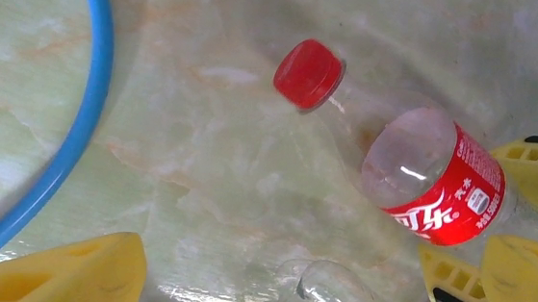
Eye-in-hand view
**Question:** If a scanner read the photo column by column starting from the left, which would it reach first: the red-labelled Coke bottle @ <418, 164> or the cap @ <309, 73>?
**Answer:** The cap

**Question:** Would the red-labelled Coke bottle @ <418, 164> be left of centre in a horizontally flipped copy of this image?
**Answer:** Yes

